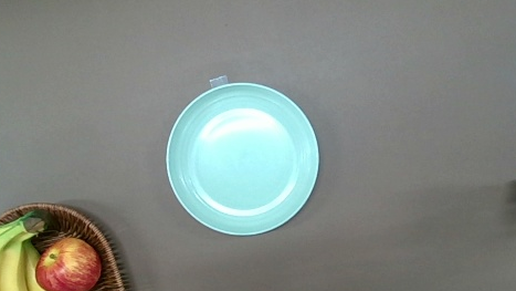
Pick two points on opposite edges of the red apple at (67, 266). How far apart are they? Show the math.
True size ≈ 7.8 cm
Opposite edges: (37, 266), (101, 266)
Size in the image = 101 - 37 = 64 px
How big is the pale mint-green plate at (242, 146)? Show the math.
True size ≈ 19.8 cm
Opposite edges: (243, 83), (243, 235)
Size in the image = 235 - 83 = 152 px
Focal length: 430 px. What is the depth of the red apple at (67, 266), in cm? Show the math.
Distance = focal length * true size / size in the image = 430 * 7.8 / 64 = 52.4 cm
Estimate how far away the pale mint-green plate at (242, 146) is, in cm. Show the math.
Distance = focal length * true size / size in the image = 430 * 19.8 / 152 = 56.0 cm
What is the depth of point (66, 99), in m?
0.589
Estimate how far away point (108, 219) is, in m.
0.596
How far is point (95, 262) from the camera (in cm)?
55.5
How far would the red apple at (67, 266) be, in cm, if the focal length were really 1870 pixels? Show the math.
Distance = focal length * true size / size in the image = 1870 * 7.8 / 64 = 227.9 cm
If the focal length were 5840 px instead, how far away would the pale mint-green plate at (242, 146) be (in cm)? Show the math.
Distance = focal length * true size / size in the image = 5840 * 19.8 / 152 = 760.7 cm
